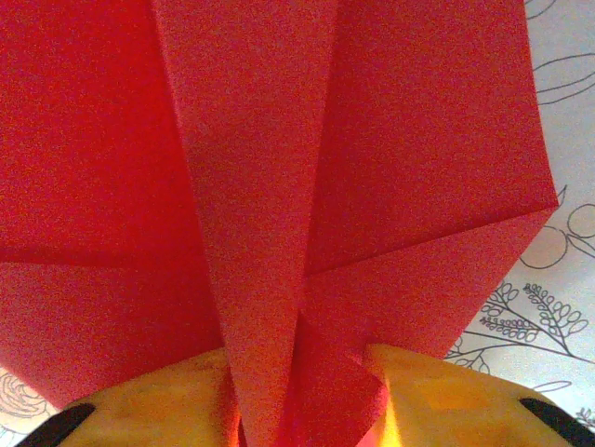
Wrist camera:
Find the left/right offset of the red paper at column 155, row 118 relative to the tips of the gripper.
Best guess: 29mm to the left.

